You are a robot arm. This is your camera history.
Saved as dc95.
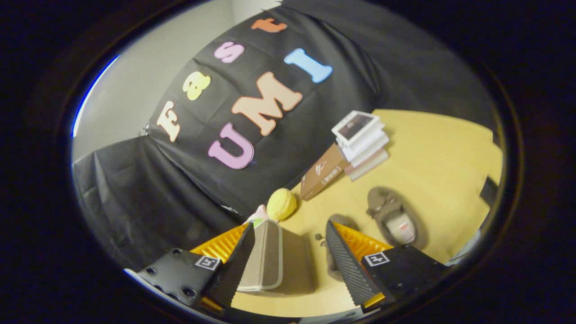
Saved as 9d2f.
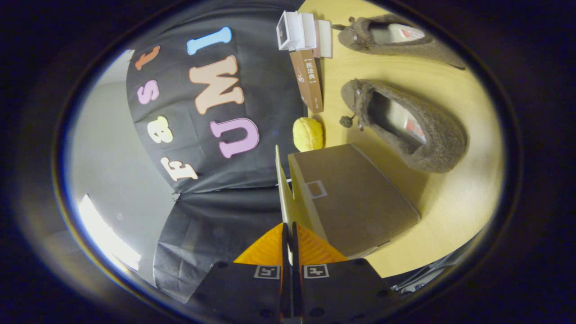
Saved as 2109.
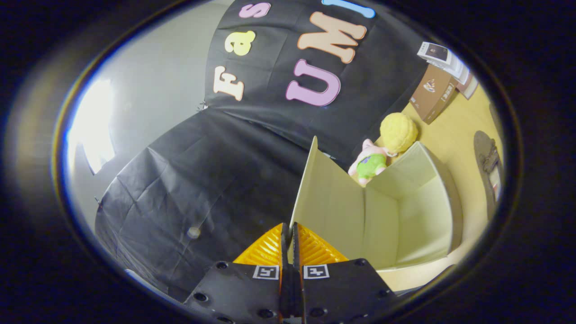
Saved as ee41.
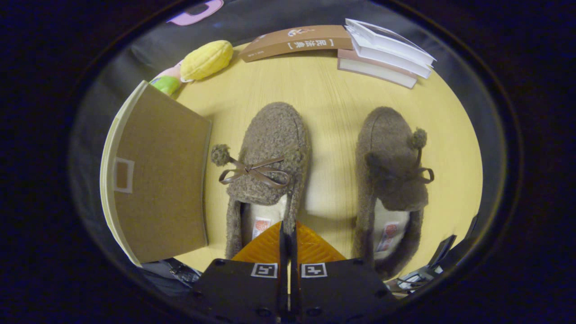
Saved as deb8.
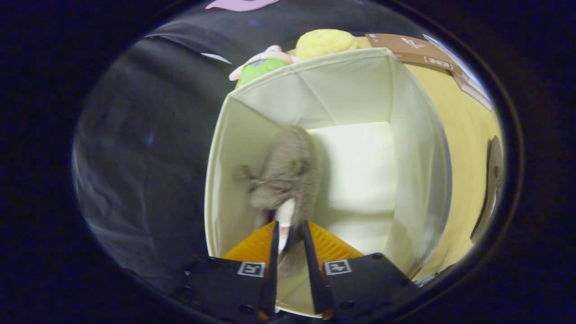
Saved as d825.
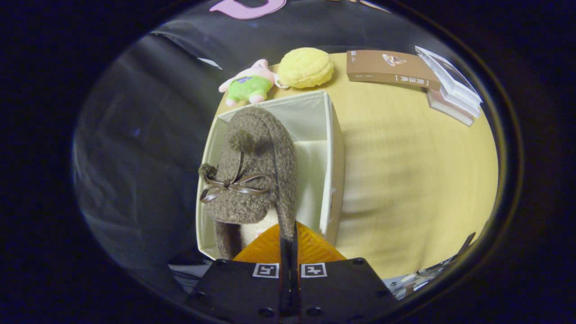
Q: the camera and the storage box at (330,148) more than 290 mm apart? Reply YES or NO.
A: NO
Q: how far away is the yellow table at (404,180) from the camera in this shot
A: 233 mm
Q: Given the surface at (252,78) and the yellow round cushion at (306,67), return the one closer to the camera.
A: The yellow round cushion at (306,67)
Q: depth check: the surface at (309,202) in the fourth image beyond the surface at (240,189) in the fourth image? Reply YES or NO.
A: YES
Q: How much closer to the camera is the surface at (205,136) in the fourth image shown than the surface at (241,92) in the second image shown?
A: 505 mm
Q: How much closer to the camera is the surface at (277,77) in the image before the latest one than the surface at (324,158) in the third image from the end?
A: 58 mm
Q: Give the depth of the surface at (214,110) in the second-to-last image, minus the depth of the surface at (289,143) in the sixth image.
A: 454 mm
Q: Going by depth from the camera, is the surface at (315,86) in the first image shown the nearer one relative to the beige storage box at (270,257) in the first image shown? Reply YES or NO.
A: NO
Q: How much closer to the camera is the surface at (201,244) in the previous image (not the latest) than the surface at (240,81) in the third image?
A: 424 mm
